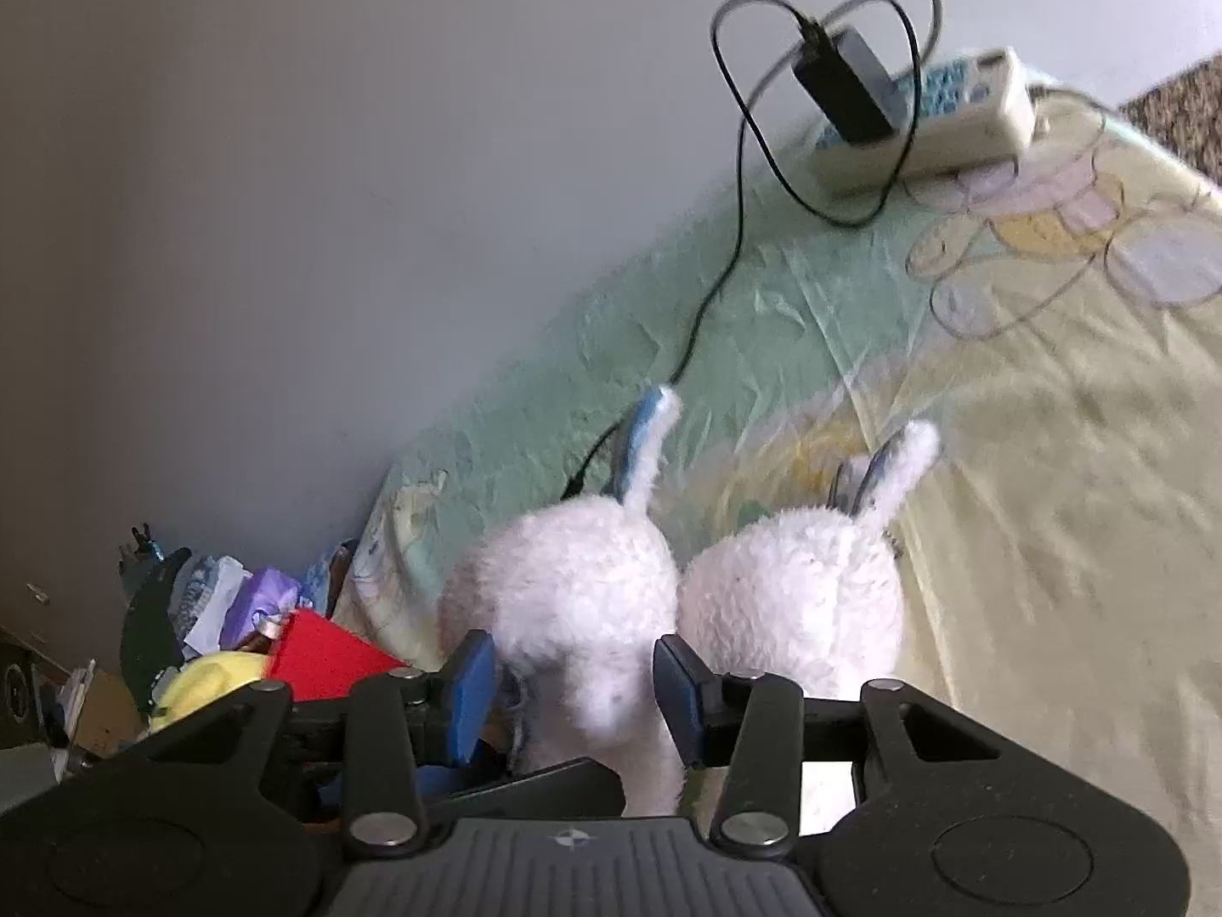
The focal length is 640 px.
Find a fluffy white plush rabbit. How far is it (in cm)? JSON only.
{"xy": [571, 588], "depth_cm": 13.3}
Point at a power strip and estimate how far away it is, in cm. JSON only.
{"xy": [977, 116], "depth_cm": 25.0}
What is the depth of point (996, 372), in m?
0.21
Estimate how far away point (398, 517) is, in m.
0.60
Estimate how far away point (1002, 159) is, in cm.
26.2
